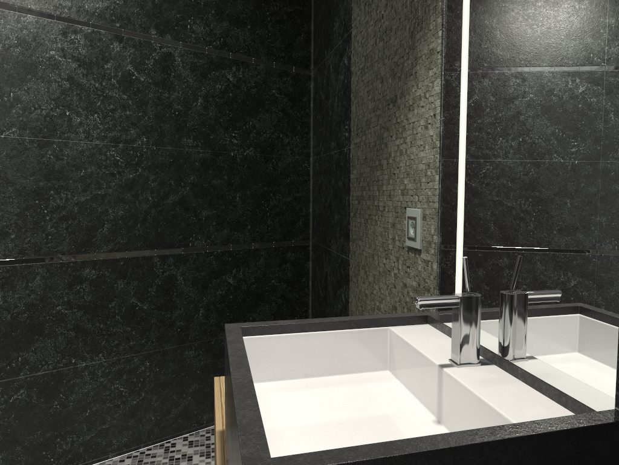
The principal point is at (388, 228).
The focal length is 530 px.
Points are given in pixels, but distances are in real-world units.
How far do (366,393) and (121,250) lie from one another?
1.93 metres

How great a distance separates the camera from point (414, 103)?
69.5 inches

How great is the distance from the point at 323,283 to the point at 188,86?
1.35 metres

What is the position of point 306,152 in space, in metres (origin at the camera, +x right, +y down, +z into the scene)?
(-0.55, -0.50, 3.51)

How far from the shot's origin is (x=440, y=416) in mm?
1180

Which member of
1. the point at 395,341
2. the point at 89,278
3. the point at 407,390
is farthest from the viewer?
the point at 89,278

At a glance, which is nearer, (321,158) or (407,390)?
(407,390)

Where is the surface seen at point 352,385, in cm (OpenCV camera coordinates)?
(-10, 42, 140)

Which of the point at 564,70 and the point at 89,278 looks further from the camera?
the point at 89,278

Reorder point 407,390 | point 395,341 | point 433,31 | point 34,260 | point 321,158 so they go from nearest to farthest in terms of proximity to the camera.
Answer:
point 407,390 → point 395,341 → point 433,31 → point 34,260 → point 321,158

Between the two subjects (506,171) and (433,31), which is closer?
(506,171)

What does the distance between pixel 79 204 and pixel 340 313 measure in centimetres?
139

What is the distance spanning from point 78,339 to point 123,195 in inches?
29.3

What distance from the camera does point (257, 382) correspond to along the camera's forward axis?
140 cm

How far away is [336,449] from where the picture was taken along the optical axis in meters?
0.73

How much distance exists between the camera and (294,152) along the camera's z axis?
11.3ft

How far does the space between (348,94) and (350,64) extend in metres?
0.14

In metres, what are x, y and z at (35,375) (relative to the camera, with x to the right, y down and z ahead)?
(-1.66, 0.69, 2.48)

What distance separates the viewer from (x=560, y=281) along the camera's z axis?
97cm

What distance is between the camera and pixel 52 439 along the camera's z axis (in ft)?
8.36

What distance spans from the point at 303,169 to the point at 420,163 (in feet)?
6.26

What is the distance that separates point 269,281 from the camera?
11.1ft

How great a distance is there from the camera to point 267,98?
10.8 feet
